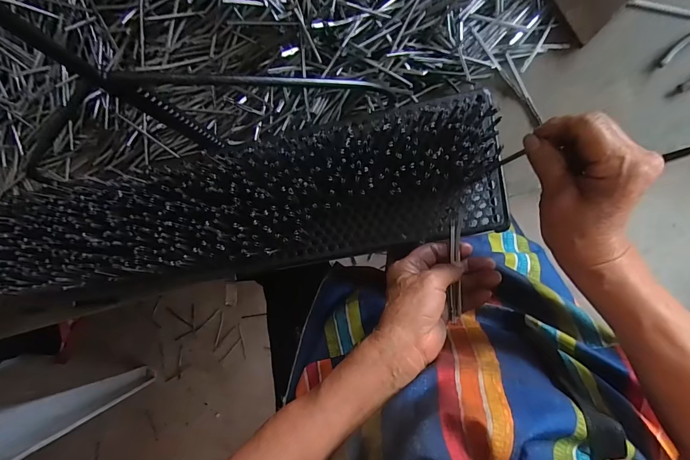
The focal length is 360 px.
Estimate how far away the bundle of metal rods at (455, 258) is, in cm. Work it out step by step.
Edge pixels: (454, 211), (454, 321)
True size ≈ 11.1 cm
Apparent size = 321 - 211 = 110 px
Depth = focal length * true size / apparent size = 360 * 11.1 / 110 = 36.3 cm
